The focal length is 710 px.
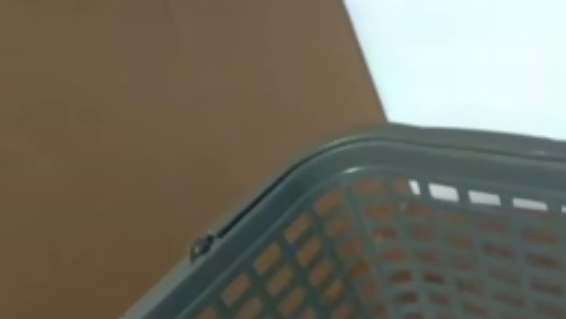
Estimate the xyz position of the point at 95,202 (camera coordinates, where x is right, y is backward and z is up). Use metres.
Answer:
(-0.160, -0.604, -0.036)

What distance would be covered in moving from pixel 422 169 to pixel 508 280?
0.103 m

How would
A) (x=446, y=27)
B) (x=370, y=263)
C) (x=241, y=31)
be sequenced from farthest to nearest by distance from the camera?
1. (x=446, y=27)
2. (x=241, y=31)
3. (x=370, y=263)

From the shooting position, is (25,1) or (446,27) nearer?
(25,1)

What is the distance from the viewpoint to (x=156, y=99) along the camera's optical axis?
0.643 metres

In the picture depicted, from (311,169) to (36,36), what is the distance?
0.242 meters

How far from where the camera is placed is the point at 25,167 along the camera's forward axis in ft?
1.827

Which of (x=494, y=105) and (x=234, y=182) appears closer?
(x=234, y=182)

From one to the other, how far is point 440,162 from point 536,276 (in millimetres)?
103

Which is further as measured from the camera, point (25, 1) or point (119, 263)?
point (119, 263)

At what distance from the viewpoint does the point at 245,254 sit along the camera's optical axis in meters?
0.528

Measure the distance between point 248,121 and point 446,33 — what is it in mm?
238

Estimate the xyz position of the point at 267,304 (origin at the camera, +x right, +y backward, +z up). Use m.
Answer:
(-0.012, -0.544, -0.111)

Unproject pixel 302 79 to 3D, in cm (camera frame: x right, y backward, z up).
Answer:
(2.1, -77.8, 8.7)

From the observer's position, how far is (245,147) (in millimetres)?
724

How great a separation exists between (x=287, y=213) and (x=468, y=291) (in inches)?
6.18

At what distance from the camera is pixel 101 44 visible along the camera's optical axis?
59.9cm

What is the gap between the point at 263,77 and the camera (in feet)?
2.417

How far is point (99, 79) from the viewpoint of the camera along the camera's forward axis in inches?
23.57

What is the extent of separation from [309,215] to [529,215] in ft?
0.557

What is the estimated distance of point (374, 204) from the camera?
1.877 ft

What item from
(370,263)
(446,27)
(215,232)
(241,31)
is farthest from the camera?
(446,27)

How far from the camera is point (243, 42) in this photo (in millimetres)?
714
